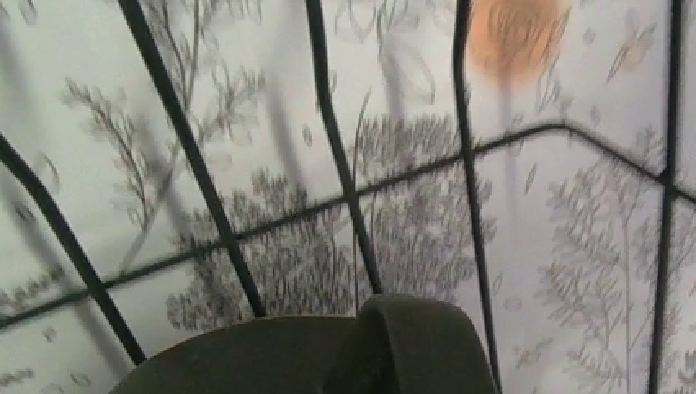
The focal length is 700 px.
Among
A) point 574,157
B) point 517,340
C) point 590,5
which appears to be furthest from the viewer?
point 517,340

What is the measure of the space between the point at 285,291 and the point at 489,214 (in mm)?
62

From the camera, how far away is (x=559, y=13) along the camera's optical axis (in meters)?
0.18

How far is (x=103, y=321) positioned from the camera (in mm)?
175

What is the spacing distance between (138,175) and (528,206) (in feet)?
0.35

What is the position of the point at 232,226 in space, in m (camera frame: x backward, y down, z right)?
(-0.175, 0.007, -0.026)

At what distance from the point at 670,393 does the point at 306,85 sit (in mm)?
227

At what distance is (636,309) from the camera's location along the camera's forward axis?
0.25 metres

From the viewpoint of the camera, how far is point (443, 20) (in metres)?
0.17

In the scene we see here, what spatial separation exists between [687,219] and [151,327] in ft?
0.59

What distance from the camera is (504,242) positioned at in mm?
209

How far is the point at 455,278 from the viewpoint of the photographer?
8.22 inches

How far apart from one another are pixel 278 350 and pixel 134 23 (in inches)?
2.72

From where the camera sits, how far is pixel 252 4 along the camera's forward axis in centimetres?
15.2

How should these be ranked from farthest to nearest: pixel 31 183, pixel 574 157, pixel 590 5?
1. pixel 574 157
2. pixel 590 5
3. pixel 31 183

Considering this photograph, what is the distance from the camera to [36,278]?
0.17 meters

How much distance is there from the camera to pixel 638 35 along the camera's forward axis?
0.19 metres

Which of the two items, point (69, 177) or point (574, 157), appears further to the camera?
point (574, 157)

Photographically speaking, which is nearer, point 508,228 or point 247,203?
point 247,203

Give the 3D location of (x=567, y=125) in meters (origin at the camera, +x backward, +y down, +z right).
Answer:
(-0.196, -0.021, 0.063)

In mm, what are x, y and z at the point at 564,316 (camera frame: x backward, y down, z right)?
(-237, 42, 76)

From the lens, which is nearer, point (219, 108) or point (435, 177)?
point (219, 108)

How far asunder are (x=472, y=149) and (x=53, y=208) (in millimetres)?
100
